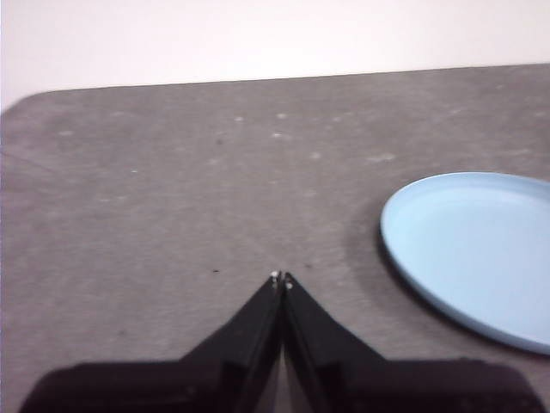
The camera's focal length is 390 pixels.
### sideways offset the plate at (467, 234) vs gripper
No need to be exact. Use a full sentence.
To line the gripper up with the plate, it needs to move 158 mm to the right.

### how much further does the gripper need to advance to be level with the plate
No need to be exact. Use a full sentence.
The forward offset of the plate from the gripper's fingertips along the gripper's pointing direction is 189 mm.

